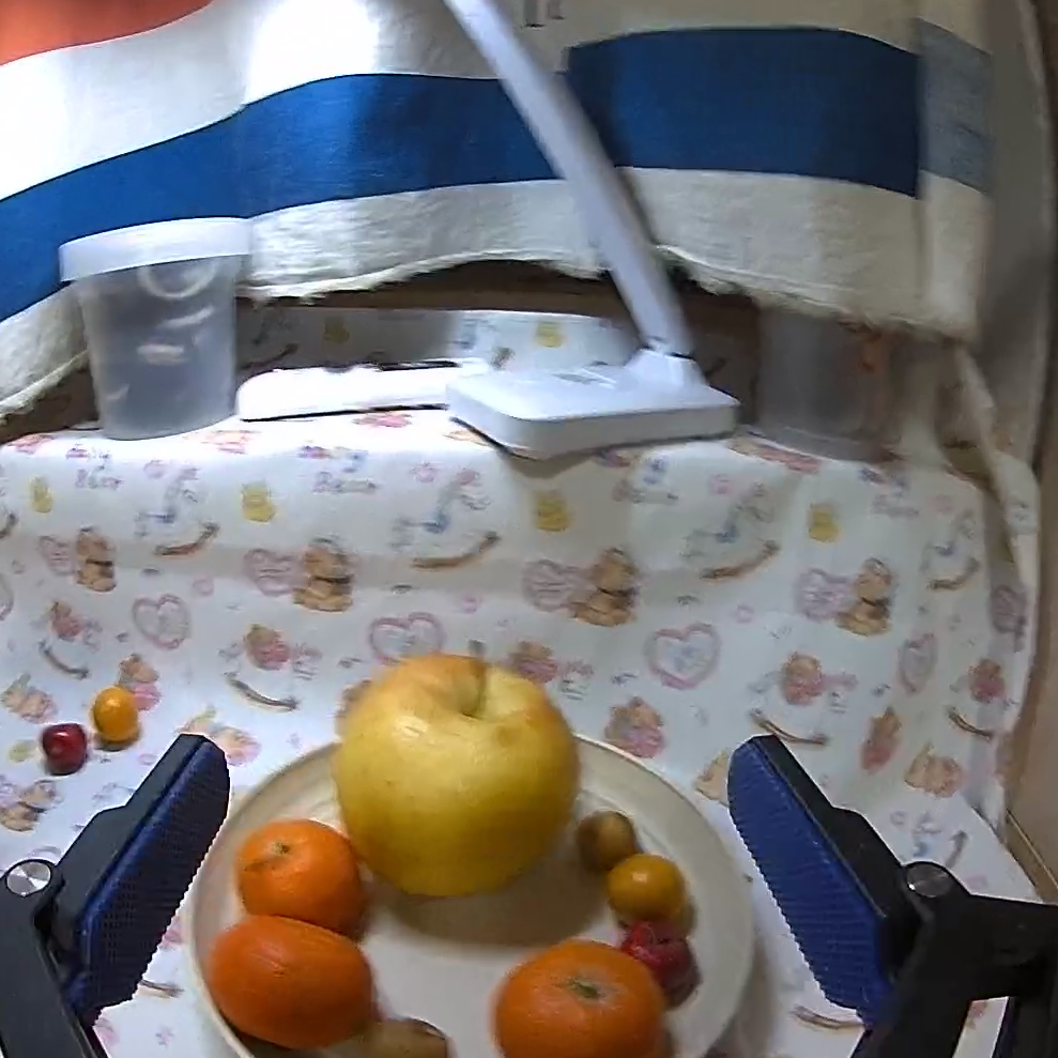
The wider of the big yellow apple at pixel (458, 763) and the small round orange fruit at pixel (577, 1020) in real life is the big yellow apple.
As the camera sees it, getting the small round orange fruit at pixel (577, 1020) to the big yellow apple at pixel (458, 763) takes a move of 3.2 cm left, 5.8 cm up and 5.7 cm forward.
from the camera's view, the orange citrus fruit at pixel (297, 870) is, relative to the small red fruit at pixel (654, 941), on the left.
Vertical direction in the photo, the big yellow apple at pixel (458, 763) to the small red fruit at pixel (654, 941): down.
